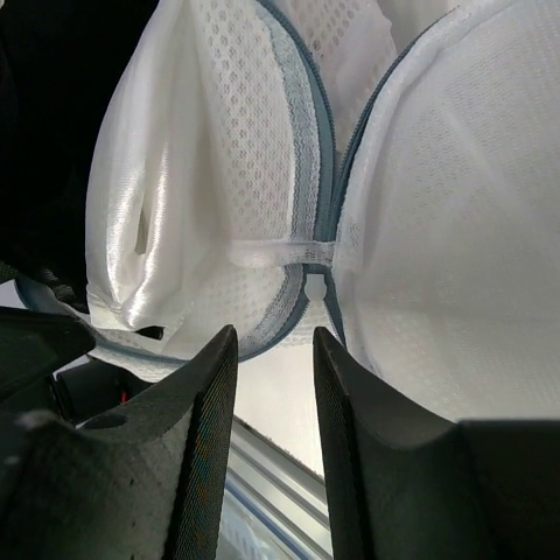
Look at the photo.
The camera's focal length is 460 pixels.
Query: In gripper-forward terms, how far away is the bag at 468,242 from the tips? Give it in cm. Number only.
Result: 3
Query: Is the target, the black garment at 55,55, left or right of where the fingers are?
Result: left
Query: The bag at 468,242 right of the gripper? Return a boolean.
Result: true
